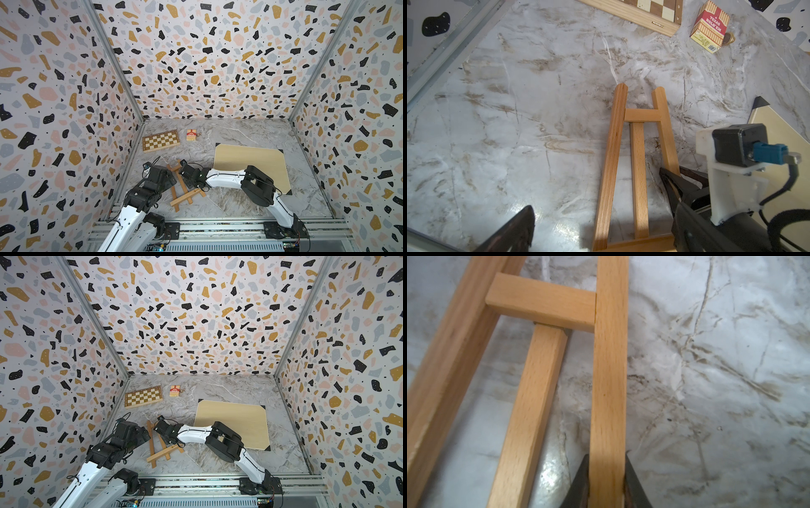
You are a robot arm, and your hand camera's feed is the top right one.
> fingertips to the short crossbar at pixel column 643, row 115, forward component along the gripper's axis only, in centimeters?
The fingertips would draw even with the short crossbar at pixel column 643, row 115 after a forward move of 14.9 centimeters.
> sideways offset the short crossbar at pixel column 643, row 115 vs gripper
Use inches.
The lateral offset of the short crossbar at pixel column 643, row 115 from the gripper fingertips is 2.3 inches to the right.
